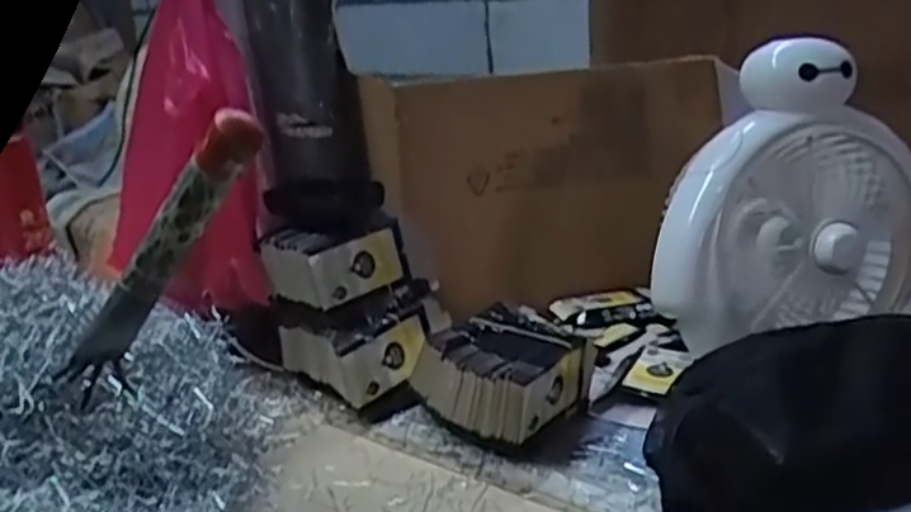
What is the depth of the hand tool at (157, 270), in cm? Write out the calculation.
Edge pixels: (256, 120), (81, 405)
Real span across the view ≈ 18.9 cm
Span in the image = √((256 - 81)² + (405 - 120)²) = 334 px
Focal length ≈ 880 px
Depth = focal length × real span / span in the image = 880 × 18.9 / 334 = 49.8 cm
